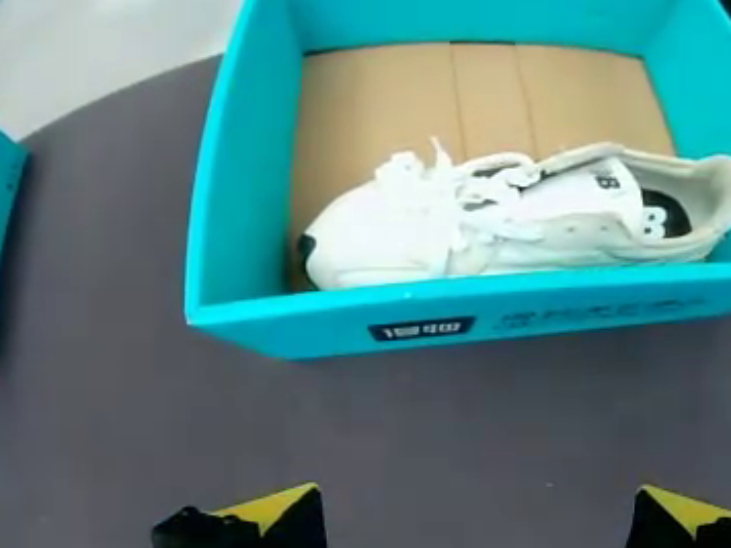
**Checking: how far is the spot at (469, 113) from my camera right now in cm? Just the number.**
35.4

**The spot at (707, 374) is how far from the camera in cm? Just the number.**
26.3

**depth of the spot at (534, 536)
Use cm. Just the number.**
25.1

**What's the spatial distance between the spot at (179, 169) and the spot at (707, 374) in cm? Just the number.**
50.7

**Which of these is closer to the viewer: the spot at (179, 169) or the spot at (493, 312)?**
spot at (493, 312)

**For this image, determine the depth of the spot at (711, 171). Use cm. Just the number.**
20.3

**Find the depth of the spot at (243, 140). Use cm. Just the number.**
25.1

